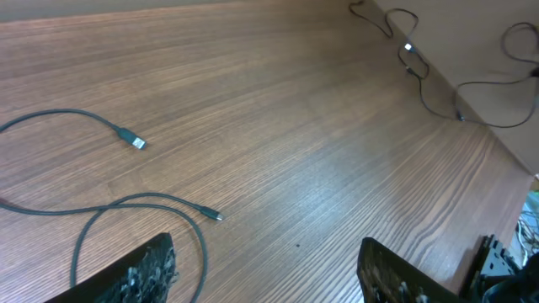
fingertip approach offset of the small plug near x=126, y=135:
26.7 centimetres
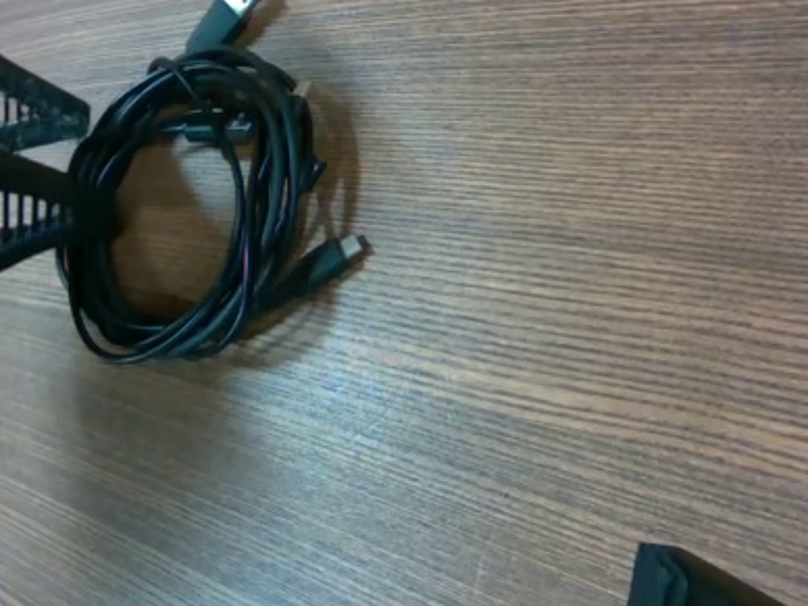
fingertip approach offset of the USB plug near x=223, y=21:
22.3 centimetres
